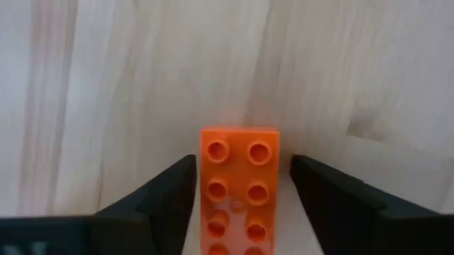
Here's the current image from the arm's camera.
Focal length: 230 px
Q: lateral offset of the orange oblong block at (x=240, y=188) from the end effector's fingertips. left by 5 mm
